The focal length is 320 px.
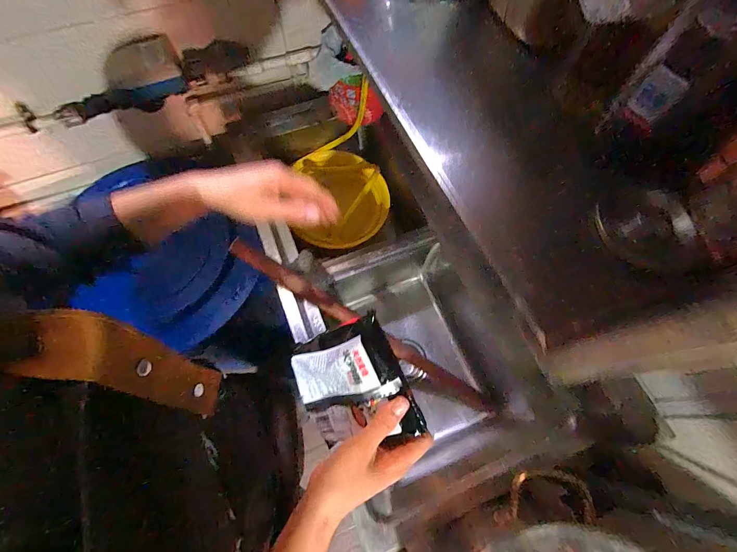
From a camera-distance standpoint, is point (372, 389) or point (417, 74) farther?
point (417, 74)

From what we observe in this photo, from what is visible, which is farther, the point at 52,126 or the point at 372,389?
the point at 52,126

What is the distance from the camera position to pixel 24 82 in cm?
67.1

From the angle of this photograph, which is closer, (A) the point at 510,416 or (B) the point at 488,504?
(B) the point at 488,504

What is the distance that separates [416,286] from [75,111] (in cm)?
91.3

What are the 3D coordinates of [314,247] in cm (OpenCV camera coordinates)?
(-14.5, -7.8, 86.1)

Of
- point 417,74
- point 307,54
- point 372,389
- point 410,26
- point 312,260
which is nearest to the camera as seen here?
point 372,389

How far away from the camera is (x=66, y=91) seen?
705 millimetres

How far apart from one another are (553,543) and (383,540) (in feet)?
0.888

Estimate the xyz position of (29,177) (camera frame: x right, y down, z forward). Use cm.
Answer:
(-85.3, -24.9, 80.8)

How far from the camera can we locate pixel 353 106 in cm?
80.5

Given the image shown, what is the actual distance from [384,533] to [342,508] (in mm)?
321

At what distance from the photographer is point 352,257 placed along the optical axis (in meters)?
0.723

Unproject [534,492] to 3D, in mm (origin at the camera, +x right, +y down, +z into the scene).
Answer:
(272, 355, 526)

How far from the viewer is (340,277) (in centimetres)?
70.1

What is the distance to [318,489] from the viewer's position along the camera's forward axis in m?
0.298

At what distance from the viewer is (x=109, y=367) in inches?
7.72

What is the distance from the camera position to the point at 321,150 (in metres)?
0.960

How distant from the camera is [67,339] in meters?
0.182

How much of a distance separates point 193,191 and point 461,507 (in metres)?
0.634

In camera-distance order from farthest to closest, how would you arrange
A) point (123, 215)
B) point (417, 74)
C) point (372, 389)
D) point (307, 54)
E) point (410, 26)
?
point (307, 54) → point (417, 74) → point (410, 26) → point (123, 215) → point (372, 389)

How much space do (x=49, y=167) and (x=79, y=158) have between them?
0.073 meters

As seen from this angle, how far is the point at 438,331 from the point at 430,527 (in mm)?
437
